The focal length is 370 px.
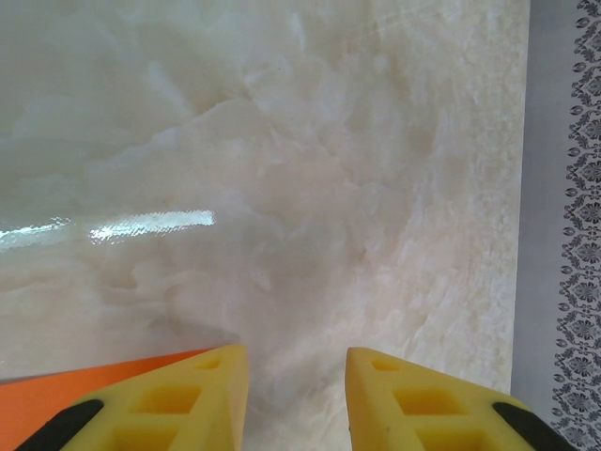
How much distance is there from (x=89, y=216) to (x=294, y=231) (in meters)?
0.102

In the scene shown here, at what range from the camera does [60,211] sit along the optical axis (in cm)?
12.4

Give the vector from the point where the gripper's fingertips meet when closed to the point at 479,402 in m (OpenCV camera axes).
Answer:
(0.031, -0.004, -0.030)

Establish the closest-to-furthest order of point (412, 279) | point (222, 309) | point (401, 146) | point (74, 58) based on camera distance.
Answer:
point (74, 58) → point (222, 309) → point (401, 146) → point (412, 279)

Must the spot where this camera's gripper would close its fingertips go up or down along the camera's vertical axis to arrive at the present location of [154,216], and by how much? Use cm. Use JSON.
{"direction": "up", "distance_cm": 3.9}

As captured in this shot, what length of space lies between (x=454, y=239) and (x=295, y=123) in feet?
0.771

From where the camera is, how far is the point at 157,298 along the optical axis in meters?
0.150

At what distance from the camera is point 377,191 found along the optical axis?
0.842 feet

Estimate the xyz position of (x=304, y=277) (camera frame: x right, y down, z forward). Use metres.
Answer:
(0.006, 0.028, 0.211)

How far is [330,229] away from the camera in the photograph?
0.224 m

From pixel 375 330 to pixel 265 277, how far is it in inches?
4.61

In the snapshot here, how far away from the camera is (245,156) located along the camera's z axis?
17.5 cm

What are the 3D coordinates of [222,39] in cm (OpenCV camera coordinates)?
(-3.2, -8.3, 16.2)

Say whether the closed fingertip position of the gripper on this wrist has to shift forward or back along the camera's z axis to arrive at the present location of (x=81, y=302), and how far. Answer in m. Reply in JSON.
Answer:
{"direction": "forward", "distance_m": 0.036}

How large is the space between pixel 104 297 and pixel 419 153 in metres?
0.250

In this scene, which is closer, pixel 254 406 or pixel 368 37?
pixel 254 406

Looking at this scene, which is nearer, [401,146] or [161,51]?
[161,51]

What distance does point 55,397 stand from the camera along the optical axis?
0.126 metres

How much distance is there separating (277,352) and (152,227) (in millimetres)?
98

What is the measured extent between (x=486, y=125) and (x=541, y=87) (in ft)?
0.833

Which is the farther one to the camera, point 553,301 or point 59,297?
point 553,301

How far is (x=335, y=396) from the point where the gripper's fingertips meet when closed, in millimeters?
167

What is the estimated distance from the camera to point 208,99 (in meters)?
0.159

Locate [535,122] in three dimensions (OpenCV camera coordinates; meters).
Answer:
(0.377, -0.166, 0.571)

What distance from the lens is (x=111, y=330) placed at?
13.8 cm

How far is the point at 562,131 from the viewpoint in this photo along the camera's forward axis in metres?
0.550

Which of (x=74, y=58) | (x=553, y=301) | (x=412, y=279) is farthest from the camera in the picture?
(x=553, y=301)
